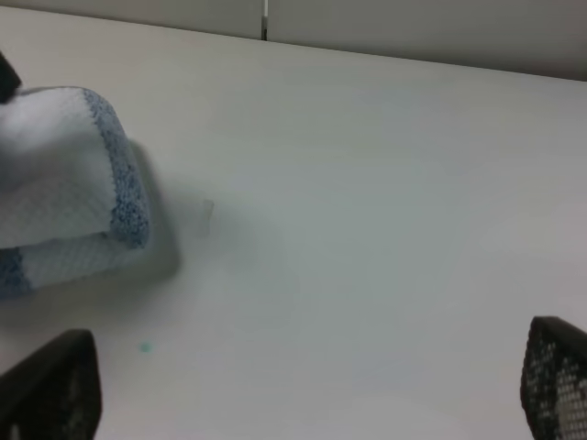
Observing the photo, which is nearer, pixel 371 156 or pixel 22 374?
pixel 22 374

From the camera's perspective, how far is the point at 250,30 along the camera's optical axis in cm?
65.8

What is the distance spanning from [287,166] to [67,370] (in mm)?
426

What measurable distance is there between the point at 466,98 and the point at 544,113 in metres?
0.084

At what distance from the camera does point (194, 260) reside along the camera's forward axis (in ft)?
1.475

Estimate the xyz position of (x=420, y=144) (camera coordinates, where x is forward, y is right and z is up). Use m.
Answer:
(0.563, 0.126, 0.076)

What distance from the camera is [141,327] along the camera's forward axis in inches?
16.09

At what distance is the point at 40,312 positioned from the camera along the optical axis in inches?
16.14

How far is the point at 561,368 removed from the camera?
0.114 meters

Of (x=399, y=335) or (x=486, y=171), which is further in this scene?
(x=486, y=171)

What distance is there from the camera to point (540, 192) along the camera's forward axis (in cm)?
53.3

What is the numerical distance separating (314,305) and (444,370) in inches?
4.15

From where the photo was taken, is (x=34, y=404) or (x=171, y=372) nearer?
(x=34, y=404)

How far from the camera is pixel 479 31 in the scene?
2.103 ft

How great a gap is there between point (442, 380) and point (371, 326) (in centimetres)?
6.3

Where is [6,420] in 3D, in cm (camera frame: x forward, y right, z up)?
(9.0, -4.6, -3.2)

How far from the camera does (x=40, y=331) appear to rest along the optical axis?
15.77 inches
